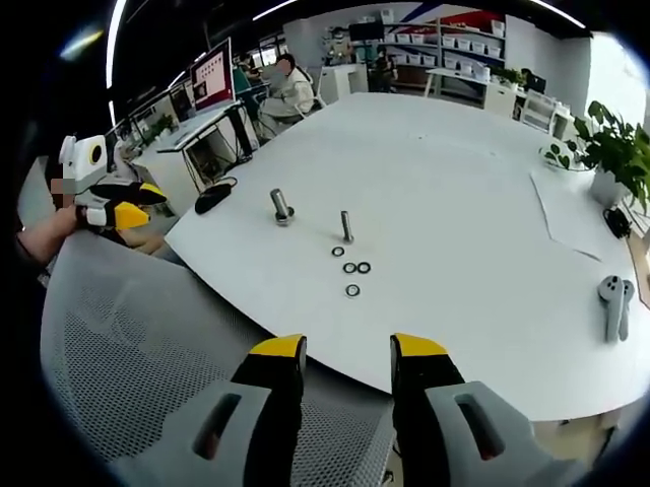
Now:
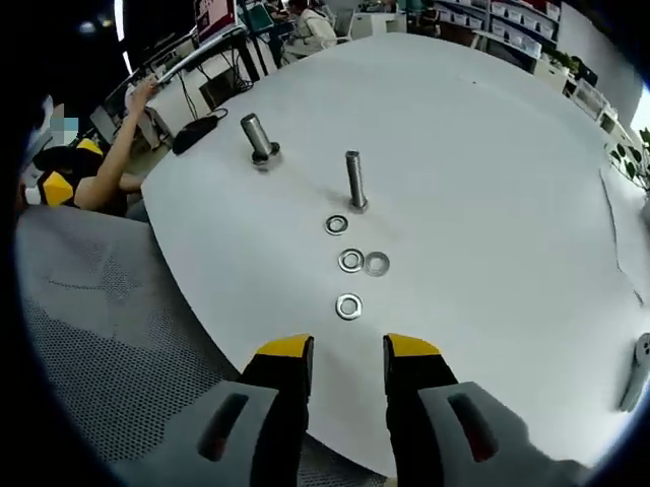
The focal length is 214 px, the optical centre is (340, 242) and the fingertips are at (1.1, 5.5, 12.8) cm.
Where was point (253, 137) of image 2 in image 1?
[278, 204]
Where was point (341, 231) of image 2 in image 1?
[340, 256]
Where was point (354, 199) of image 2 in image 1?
[346, 237]
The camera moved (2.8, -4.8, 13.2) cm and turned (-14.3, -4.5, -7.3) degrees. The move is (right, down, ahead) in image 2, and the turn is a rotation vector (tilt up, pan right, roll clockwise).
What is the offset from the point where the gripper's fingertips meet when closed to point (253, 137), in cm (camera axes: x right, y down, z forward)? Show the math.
In image 1: (278, 204)
Lens distortion: too large to triangulate
Depth by eye ~ 19.2 cm
Right of the camera ~ -9.1 cm
Down from the camera ~ -11.0 cm
From the fingertips = (right, down, depth) - fingertips = (-9.1, -11.0, 19.2) - (1.1, 5.5, 12.8) = (-10.2, -16.5, 6.4) cm
Is that point where the fingertips would close? no
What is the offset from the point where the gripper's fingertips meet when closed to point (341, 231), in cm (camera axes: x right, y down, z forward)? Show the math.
In image 1: (340, 256)
Lens distortion: small
With the camera's turn undone = (340, 256) rotated by (14.3, 4.5, 7.3) degrees = (359, 203)
Parallax in y = 203 - 231 = -28 px
Pixels from centre = 203 - 242 = -39 px
Depth = (focal length * move down - pixels from centre * move ahead) / parallax = (214 * (-4.8) - (-39) * 13.2) / (-28) = (-1027.2 - (-514.8)) / (-28) = -512.4 / (-28) = 18.3 cm
Right of the camera = (x - centre x) * depth / focal length = (341 - 340) * 18.3 / 214 = 0.1 cm
Down from the camera = (y - centre y) * depth / focal length = (231 - 242) * 18.3 / 214 = -0.9 cm
From the fingertips = (right, down, depth) - fingertips = (0.1, -0.9, 18.3) - (1.1, 5.5, 12.8) = (-1.0, -6.4, 5.5) cm
Is that point where the fingertips would close? no
